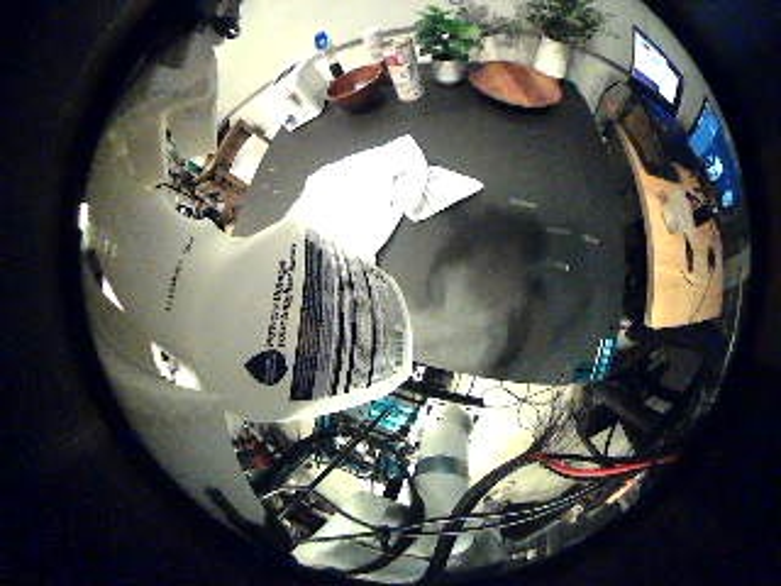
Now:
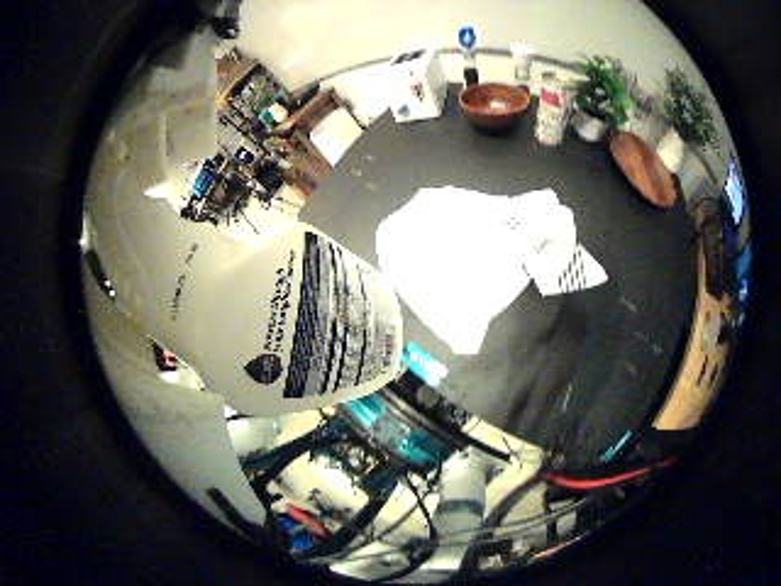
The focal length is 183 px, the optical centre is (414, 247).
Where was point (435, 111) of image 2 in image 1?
[315, 110]
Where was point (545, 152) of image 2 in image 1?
[411, 108]
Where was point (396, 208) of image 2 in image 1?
[294, 201]
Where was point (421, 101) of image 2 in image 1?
[301, 107]
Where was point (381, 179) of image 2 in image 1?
[284, 183]
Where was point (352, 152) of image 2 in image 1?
[261, 169]
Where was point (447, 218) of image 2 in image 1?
[328, 191]
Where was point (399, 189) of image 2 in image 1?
[296, 184]
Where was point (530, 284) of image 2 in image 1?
[403, 216]
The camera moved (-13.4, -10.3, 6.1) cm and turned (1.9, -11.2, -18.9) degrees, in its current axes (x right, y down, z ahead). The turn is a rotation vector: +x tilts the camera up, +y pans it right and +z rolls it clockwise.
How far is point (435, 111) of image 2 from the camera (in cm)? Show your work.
In image 1: (315, 110)
Lens distortion: too large to triangulate
Depth by eye ≈ 48.7 cm
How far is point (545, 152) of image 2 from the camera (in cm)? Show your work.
In image 1: (411, 108)
Lens distortion: too large to triangulate
Depth by eye ≈ 36.1 cm
